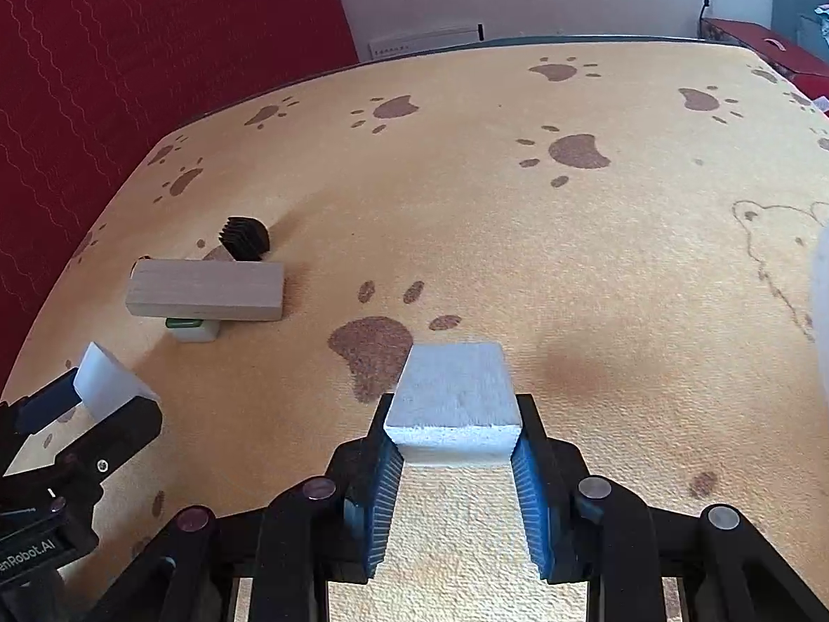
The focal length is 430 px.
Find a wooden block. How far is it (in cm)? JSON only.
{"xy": [451, 413], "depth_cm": 10.1}
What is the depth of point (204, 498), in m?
0.155
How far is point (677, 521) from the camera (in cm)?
6.8
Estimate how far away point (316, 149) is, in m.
0.322
